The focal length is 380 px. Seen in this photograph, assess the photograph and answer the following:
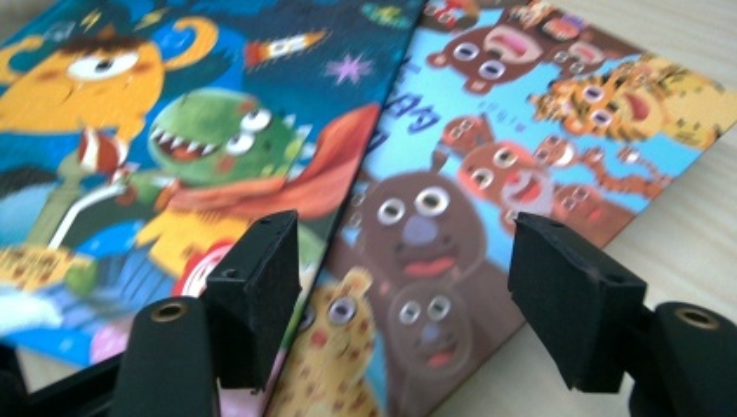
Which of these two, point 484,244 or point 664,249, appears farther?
point 664,249

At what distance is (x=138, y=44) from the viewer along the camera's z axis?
0.20m

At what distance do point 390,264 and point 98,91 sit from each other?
16.4 centimetres

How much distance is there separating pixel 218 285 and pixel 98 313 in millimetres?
66

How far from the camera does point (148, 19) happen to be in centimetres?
20.9

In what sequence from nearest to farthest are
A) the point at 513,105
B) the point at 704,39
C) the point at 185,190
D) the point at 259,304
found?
the point at 259,304, the point at 185,190, the point at 513,105, the point at 704,39

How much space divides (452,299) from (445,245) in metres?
0.02

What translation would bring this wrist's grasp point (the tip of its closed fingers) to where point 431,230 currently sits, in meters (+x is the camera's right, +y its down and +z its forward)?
(0.014, 0.001, 0.025)

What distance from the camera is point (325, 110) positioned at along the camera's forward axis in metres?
0.17

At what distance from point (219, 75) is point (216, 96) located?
0.047 feet

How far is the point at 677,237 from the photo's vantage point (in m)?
0.16

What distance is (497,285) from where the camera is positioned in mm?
125

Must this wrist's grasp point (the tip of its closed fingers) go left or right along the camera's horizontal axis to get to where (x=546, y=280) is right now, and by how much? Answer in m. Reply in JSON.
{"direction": "right", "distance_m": 0.030}

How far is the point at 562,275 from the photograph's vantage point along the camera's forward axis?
2.95 inches

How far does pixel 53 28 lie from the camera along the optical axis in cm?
20.9

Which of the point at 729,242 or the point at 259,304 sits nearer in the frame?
the point at 259,304

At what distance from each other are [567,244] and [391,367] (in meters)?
0.07

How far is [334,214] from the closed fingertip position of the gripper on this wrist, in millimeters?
36

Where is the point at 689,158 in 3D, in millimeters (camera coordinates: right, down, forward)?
(126, -19, 147)

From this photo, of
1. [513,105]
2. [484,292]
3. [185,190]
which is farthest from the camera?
[513,105]

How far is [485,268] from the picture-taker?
129mm

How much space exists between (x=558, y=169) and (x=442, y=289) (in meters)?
0.07

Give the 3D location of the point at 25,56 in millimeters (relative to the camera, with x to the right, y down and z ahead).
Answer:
(-179, -80, 197)

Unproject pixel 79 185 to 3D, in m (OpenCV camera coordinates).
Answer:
(-0.112, -0.009, 0.145)

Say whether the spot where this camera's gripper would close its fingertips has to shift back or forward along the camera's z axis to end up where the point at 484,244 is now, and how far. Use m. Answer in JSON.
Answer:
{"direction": "forward", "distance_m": 0.021}

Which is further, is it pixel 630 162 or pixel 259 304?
pixel 630 162

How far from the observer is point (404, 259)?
0.434 ft
